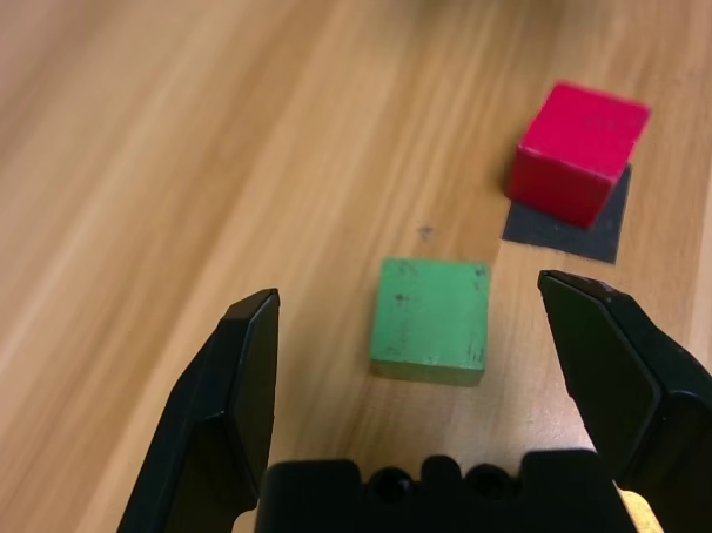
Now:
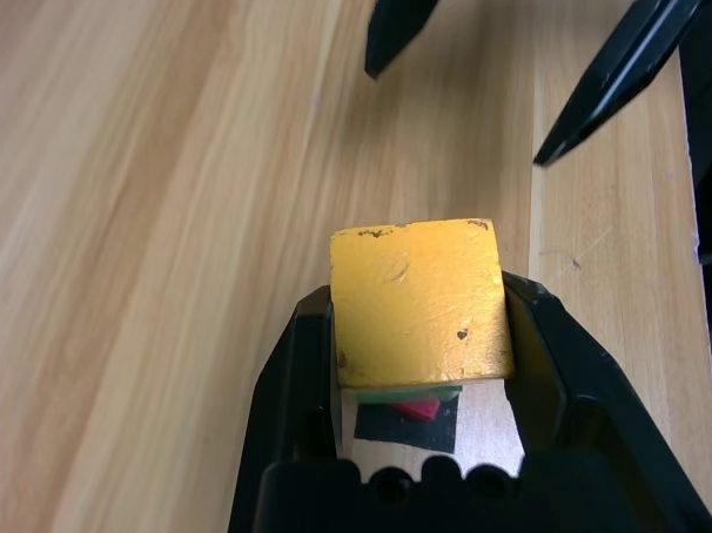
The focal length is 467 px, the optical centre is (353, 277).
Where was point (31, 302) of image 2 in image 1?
[197, 119]
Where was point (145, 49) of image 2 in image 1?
out of view
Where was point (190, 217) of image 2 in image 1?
[346, 56]
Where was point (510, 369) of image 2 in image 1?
on the gripper
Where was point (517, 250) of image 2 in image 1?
[698, 89]
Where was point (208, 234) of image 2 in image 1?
[362, 70]
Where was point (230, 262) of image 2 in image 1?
[381, 93]
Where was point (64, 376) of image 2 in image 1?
[220, 177]
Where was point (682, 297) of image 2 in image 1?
out of view
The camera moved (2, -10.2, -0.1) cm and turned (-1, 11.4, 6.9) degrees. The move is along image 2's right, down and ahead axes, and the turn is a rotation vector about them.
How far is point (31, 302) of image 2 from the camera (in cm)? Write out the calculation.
In image 1: (197, 119)
Lens distortion: small
With the camera's turn undone = (197, 119) rotated by (1, -11.4, -6.9) degrees = (62, 122)
Shift in y = 122 - 302 = -180 px
Pixels from centre = 122 - 277 = -155 px
Depth = (focal length * move down - pixels from centre * move ahead) / shift = (467 * (-10.2) - (-155) * (-0.1)) / (-180) = (-4763.4 - 15.5) / (-180) = -4778.9 / (-180) = 26.5 cm
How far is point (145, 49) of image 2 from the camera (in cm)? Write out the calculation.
In image 1: out of view, so can't triangulate
Estimated depth ≈ 32.3 cm
